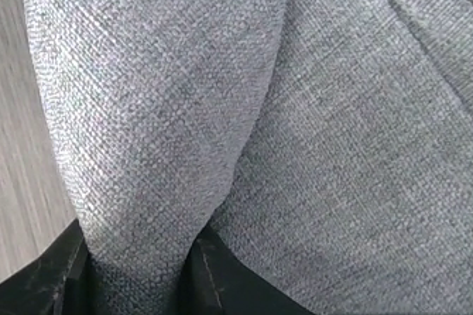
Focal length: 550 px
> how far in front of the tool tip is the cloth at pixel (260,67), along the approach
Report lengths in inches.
0.4 inches
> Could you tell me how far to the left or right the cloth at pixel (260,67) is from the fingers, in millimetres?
right by 25 millimetres
